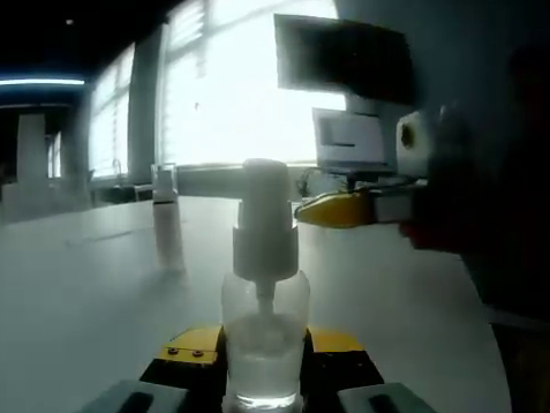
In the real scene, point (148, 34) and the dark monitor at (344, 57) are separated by 2653 millimetres, point to point.
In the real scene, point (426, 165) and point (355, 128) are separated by 835 millimetres, point to point.
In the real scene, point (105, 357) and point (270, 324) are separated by 120 millimetres, point to point.
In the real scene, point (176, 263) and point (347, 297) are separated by 180 millimetres, point to point.
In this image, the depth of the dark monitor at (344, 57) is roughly 826 millimetres.
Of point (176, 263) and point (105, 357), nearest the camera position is point (105, 357).
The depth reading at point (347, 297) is 200 millimetres.
